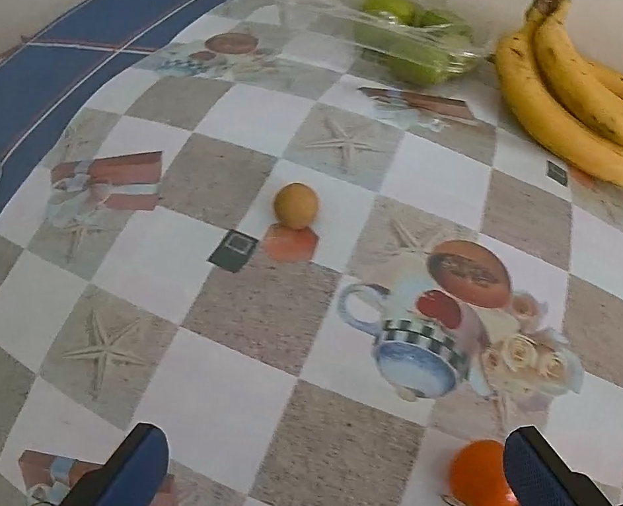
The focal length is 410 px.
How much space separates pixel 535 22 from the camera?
10.12 inches

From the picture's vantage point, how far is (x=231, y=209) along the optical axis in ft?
0.77

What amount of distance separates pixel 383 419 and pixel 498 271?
110mm

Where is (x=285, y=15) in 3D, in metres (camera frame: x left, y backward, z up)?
(0.024, -0.300, 0.201)

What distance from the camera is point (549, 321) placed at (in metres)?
0.20

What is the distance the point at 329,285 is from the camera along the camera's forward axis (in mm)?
209

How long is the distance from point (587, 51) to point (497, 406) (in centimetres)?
35.5

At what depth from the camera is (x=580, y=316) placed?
0.20 m

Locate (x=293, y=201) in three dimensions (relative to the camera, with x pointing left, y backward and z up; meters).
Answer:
(0.010, -0.213, 0.027)

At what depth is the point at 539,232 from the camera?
23.3 centimetres

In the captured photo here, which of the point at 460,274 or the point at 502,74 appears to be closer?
the point at 460,274

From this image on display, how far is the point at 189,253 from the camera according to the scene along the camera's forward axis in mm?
217

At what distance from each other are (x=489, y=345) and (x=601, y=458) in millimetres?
96

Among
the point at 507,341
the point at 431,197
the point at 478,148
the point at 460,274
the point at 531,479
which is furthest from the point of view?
the point at 478,148

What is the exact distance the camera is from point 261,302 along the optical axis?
0.20 meters

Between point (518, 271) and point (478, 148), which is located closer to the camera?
point (518, 271)

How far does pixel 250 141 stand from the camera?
25.9 centimetres

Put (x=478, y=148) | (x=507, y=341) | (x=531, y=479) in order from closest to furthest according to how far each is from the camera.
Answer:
(x=531, y=479) → (x=507, y=341) → (x=478, y=148)

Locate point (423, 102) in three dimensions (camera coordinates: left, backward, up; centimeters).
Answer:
(-8.5, -29.6, 12.0)

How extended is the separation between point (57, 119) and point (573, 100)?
41.4cm

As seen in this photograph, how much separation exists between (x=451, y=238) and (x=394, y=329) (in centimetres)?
6.9

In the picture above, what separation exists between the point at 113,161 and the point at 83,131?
0.05 m

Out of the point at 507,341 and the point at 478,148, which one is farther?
the point at 478,148
